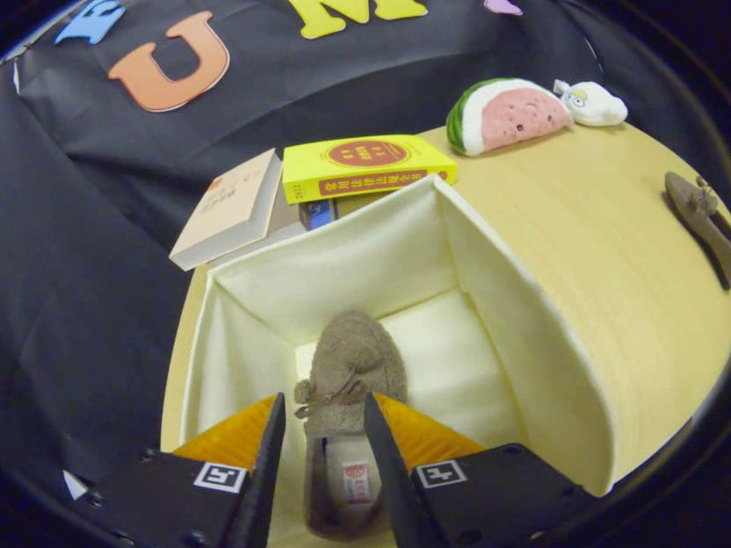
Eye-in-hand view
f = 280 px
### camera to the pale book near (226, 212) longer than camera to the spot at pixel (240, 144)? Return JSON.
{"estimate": false}

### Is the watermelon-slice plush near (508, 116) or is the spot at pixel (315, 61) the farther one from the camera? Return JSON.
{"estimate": "spot at pixel (315, 61)"}

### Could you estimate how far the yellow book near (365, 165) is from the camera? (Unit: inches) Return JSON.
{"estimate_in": 15}

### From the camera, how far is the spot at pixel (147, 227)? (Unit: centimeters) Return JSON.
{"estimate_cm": 70}

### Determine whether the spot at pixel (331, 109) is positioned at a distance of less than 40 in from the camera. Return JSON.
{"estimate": true}

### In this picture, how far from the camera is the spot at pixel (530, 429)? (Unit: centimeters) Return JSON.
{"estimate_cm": 16}

